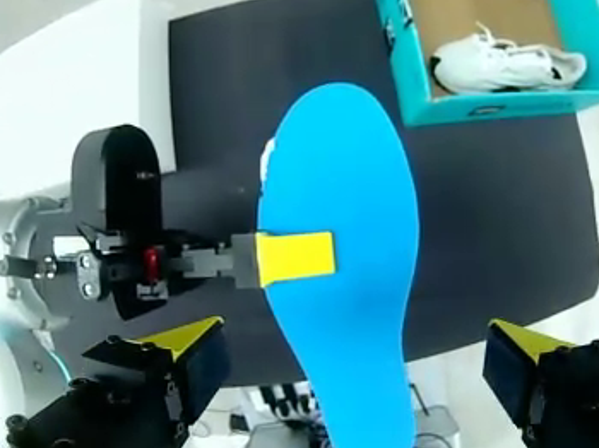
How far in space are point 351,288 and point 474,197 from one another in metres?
0.483

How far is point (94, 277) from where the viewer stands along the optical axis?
13.7 cm

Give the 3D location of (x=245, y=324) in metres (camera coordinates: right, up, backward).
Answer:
(-0.097, -0.174, -0.615)

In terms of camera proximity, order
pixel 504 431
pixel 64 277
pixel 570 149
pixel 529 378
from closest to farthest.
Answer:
1. pixel 529 378
2. pixel 64 277
3. pixel 570 149
4. pixel 504 431

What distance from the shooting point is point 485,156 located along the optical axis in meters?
0.576

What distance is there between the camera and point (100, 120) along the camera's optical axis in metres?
0.475

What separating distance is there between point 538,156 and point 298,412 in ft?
3.830

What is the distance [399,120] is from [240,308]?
42.5 cm

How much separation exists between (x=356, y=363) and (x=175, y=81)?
596 mm

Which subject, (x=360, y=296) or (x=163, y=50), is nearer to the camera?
(x=360, y=296)

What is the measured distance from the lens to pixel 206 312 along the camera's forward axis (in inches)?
24.37

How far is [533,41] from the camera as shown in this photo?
1.805 ft

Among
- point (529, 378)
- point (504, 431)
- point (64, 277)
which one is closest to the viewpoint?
point (529, 378)

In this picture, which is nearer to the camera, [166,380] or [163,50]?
[166,380]

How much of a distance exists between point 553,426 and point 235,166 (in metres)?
0.590

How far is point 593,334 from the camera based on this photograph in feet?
4.269

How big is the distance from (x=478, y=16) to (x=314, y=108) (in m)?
0.600

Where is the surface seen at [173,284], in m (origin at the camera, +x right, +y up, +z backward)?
(-0.069, -0.033, -0.189)

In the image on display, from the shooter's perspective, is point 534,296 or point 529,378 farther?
point 534,296

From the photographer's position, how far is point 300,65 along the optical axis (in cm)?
59.4

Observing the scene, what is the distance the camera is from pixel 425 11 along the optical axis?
566mm

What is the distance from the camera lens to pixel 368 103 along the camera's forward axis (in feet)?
0.624

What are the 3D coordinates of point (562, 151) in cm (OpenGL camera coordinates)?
(50.9, 13.7, -56.3)
